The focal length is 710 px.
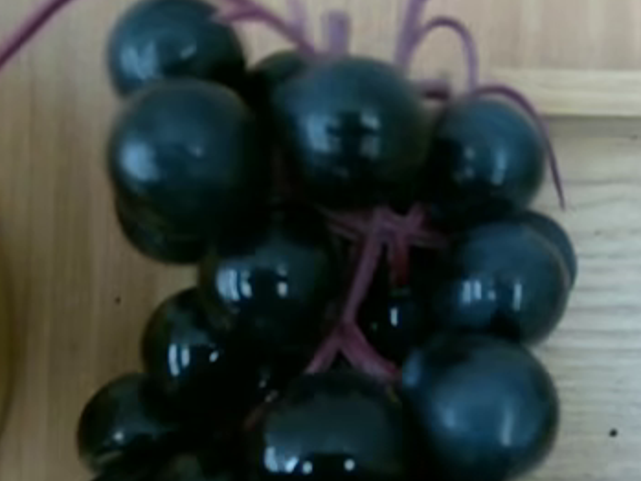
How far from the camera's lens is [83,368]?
0.159 m

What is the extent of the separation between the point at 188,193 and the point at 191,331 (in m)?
0.022

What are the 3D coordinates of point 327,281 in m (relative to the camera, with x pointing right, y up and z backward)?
(0.001, -0.006, -0.101)

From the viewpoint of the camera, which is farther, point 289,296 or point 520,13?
point 520,13

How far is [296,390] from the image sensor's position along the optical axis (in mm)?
97

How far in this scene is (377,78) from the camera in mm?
97

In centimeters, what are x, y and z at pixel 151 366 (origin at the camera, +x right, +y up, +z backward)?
(-2.6, -1.9, -11.0)

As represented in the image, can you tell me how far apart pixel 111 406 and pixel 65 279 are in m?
0.056

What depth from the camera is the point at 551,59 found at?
15.3cm

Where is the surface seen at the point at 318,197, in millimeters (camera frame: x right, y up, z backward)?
(0, 6, -100)

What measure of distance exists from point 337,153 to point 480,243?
25mm

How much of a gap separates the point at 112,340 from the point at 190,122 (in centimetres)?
7.9

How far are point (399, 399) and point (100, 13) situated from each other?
0.117 meters

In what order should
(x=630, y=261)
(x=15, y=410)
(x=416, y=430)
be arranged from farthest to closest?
(x=15, y=410) > (x=630, y=261) > (x=416, y=430)

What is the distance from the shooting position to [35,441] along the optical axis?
158mm

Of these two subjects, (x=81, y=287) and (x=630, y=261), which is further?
(x=81, y=287)

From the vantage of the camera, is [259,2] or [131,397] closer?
[131,397]

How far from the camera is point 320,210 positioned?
104 millimetres

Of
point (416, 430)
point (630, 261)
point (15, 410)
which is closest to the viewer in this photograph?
point (416, 430)

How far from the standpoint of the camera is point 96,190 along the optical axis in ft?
0.533

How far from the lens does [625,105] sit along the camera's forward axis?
12.7cm

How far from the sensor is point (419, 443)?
9.5cm

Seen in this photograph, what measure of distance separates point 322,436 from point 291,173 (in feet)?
0.119
